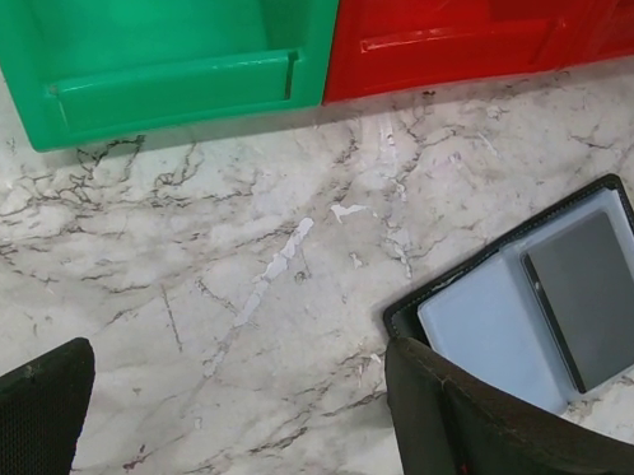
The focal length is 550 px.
On which side should I place a label so it stays clear of the card holder @ (548, 312), right or left? left
Would cropping away the left half of this picture keep the dark grey card @ (577, 266) in view? yes
